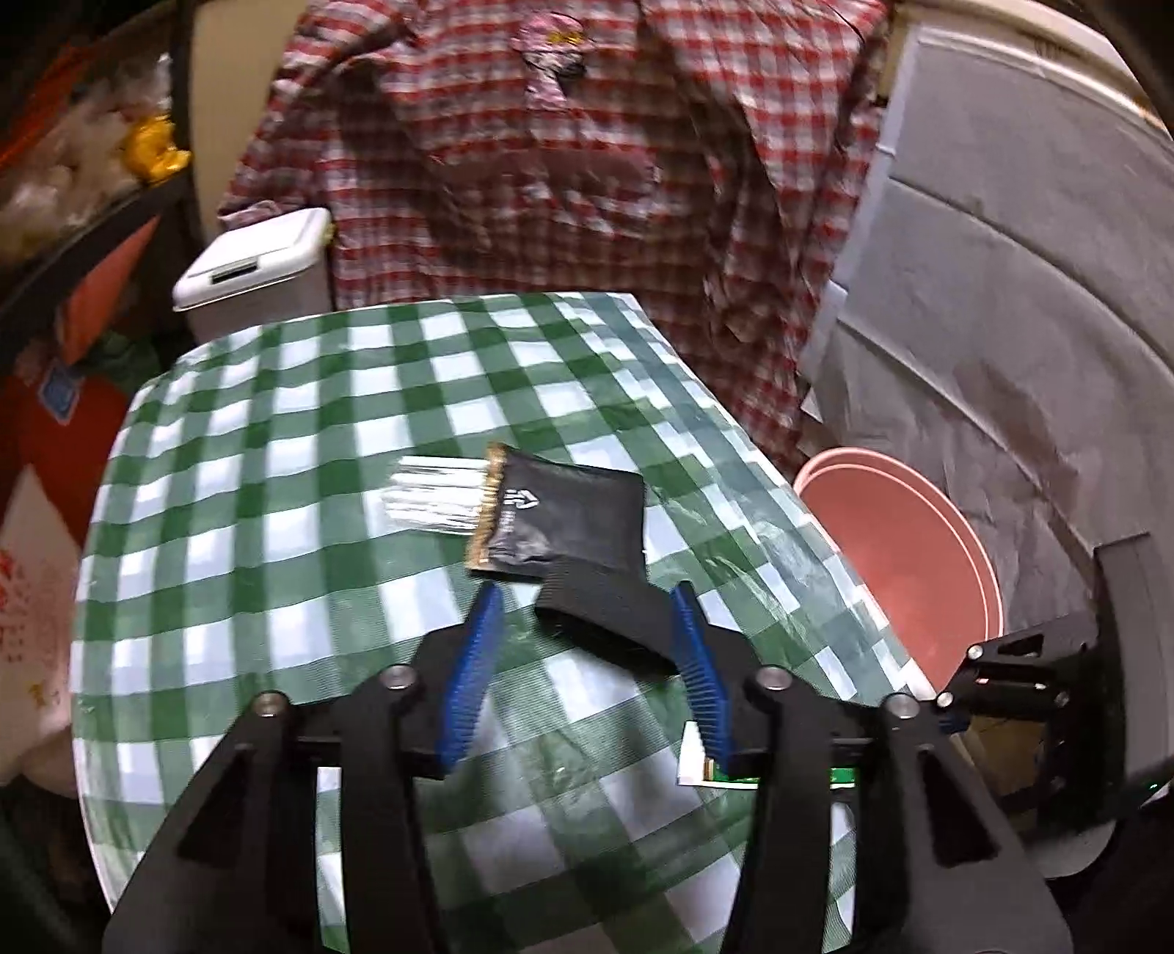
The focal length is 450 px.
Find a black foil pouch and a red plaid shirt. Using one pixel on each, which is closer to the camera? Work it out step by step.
Black foil pouch: at (544, 511), depth ≈ 21.8 cm
Red plaid shirt: at (690, 170), depth ≈ 46.9 cm
Comparison: 21.8 < 46.9
Closer: black foil pouch
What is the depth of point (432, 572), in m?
0.20
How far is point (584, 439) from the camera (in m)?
0.28
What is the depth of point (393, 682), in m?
0.07
